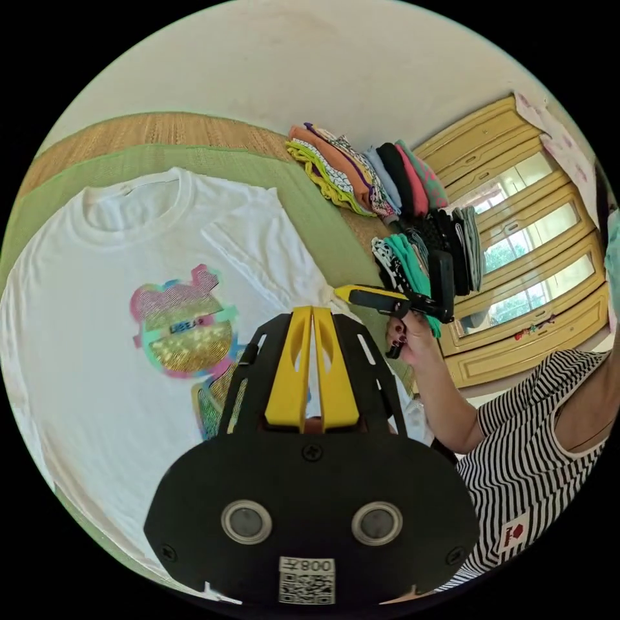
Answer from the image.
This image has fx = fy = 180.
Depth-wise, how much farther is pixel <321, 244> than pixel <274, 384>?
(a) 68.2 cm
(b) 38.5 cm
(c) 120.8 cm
b
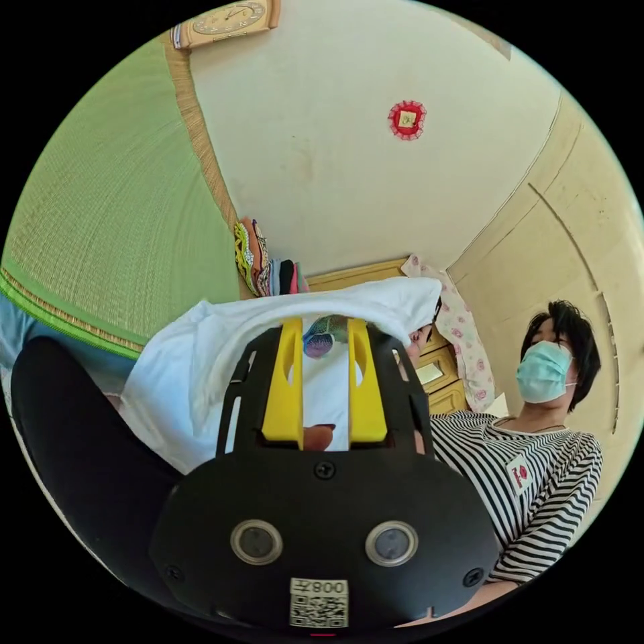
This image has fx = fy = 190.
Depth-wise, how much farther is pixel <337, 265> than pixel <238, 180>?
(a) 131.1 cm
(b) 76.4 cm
a
